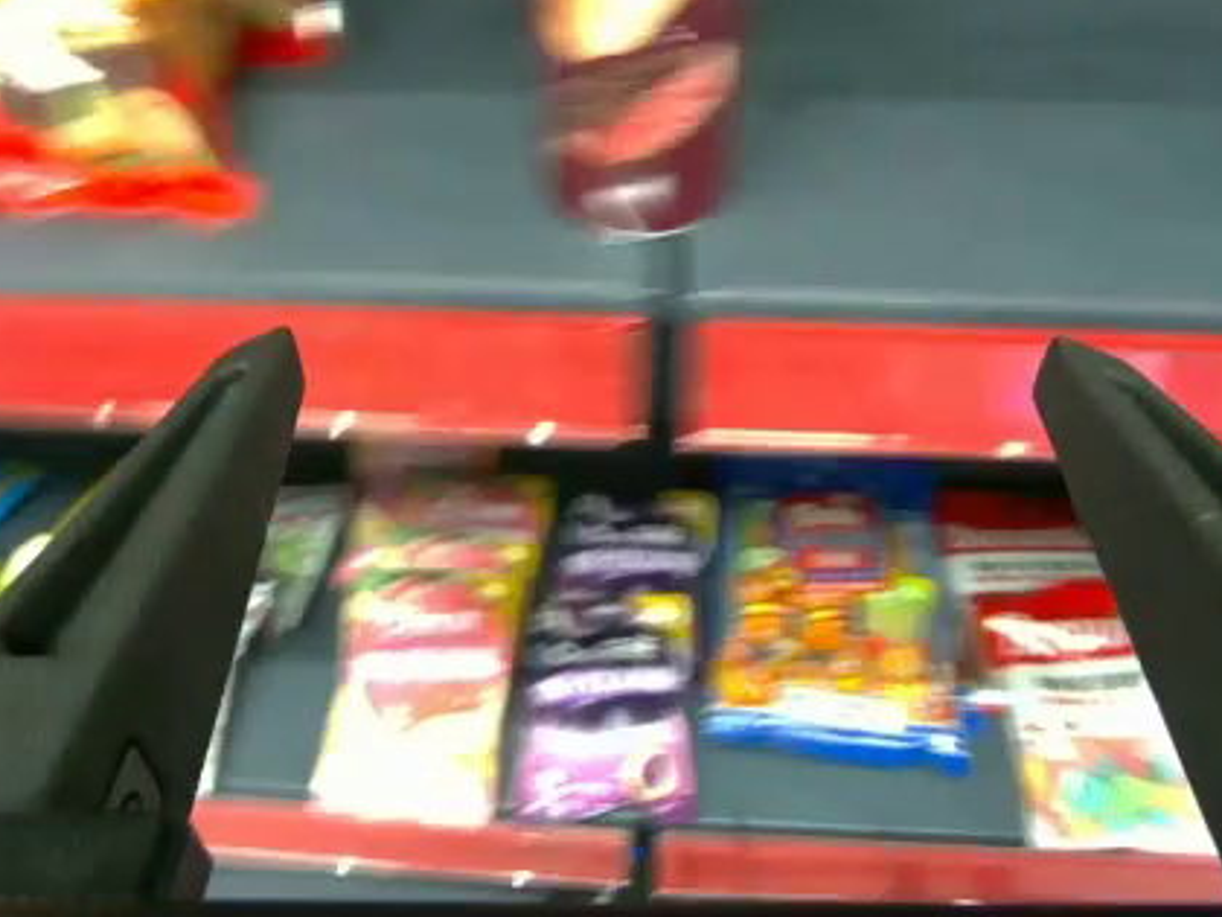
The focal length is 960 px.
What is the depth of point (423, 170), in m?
0.365
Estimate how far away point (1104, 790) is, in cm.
59.8
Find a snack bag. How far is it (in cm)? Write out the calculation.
Location: (600, 761)
Opposite edges: (527, 649), (698, 662)
Span in pixels = √((698 − 527)² + (662 − 649)²) = 171 px
True span ≈ 12.0 cm
Distance from the camera = focal length × true span ÷ span in pixels = 960 × 12.0 ÷ 171 = 67.4 cm
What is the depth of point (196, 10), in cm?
37.3
